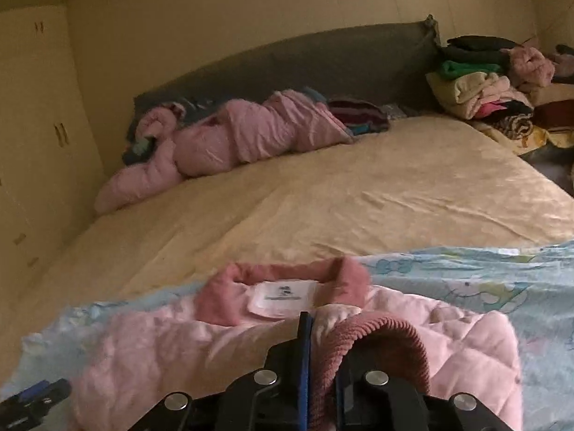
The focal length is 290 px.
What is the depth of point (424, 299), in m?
0.334
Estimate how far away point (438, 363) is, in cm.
22.5
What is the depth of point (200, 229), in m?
0.719
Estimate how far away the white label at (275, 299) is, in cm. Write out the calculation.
Physical size ≈ 9.6 cm
Edges: (247, 301), (316, 298)
Apparent size = √((316 - 247)² + (301 - 298)²) = 69 px
Depth = focal length × physical size / apparent size = 290 × 9.6 / 69 = 40.3 cm
